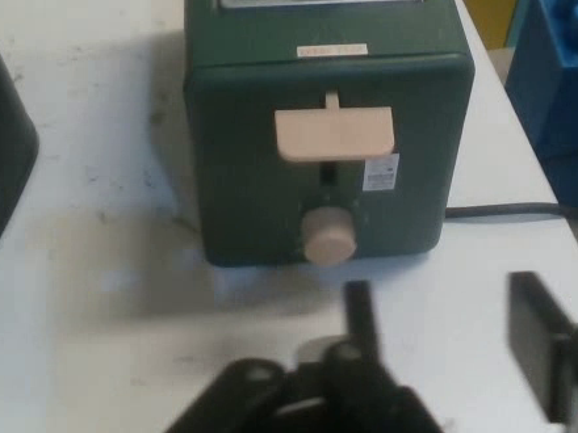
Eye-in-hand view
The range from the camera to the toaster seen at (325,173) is 385 millimetres.
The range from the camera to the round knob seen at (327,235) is 400 millimetres.
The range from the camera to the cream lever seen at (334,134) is 327 millimetres.
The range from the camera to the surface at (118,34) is 578 millimetres.
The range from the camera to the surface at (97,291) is 449 millimetres.
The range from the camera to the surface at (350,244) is 408 millimetres.
